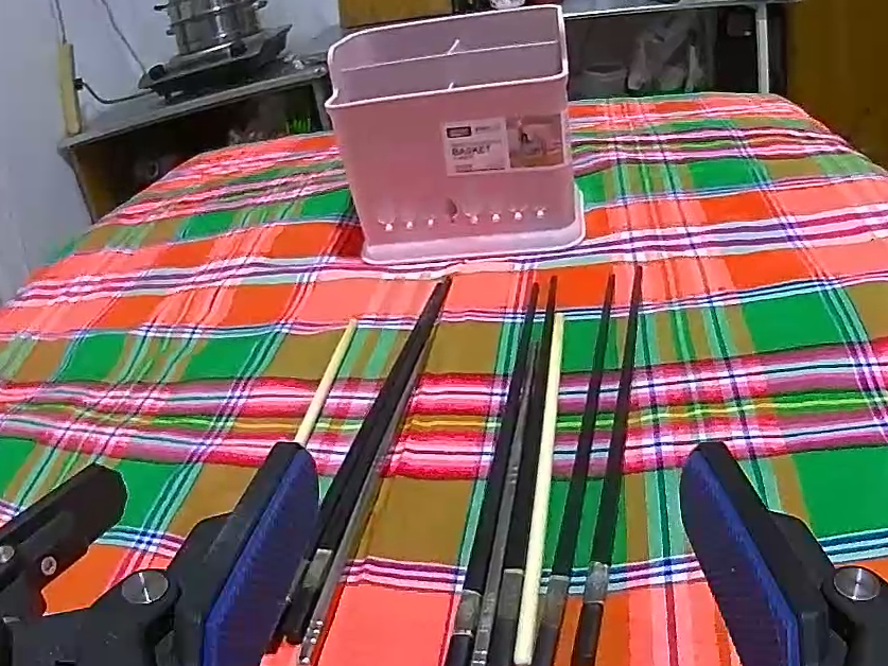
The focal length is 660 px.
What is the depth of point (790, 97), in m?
1.529
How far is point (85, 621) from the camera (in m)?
0.064
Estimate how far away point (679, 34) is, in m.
1.658
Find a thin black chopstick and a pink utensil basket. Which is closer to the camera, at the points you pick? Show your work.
Thin black chopstick: pixel (584, 655), depth ≈ 17.2 cm
Pink utensil basket: pixel (448, 115), depth ≈ 36.9 cm
Comparison: 17.2 < 36.9
Closer: thin black chopstick
